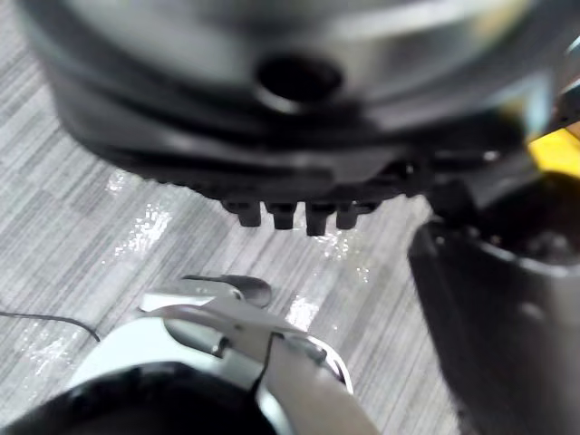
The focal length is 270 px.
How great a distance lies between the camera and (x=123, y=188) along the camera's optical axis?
0.560 meters

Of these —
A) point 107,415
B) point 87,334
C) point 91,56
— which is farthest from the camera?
point 87,334

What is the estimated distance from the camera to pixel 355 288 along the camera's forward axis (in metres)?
0.630

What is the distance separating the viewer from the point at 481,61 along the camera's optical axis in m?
0.041

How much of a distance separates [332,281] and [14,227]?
2.117 feet

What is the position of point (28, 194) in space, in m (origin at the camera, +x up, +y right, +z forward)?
(0.073, -0.538, 0.524)

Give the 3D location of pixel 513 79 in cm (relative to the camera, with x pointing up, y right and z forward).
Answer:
(2.4, 3.4, 4.3)

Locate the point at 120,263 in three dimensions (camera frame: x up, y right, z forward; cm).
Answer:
(-6.4, -36.4, 54.1)

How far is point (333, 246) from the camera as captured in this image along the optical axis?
2.072 ft

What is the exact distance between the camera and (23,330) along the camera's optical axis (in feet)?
1.626

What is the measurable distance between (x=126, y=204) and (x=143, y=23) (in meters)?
0.619

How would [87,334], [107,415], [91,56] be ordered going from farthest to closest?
[87,334] > [107,415] > [91,56]

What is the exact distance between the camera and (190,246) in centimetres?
56.7

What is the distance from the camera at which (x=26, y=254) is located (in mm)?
512

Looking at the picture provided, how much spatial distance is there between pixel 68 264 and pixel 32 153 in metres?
0.237

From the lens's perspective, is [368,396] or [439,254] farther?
[368,396]

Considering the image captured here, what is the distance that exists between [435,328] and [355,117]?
2.01 inches

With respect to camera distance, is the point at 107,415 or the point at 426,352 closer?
the point at 107,415

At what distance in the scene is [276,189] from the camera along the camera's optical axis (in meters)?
0.070

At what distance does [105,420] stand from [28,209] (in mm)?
651

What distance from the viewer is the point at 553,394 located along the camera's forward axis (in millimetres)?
50

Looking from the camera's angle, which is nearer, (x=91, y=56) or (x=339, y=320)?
(x=91, y=56)

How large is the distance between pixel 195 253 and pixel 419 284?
1.850 ft
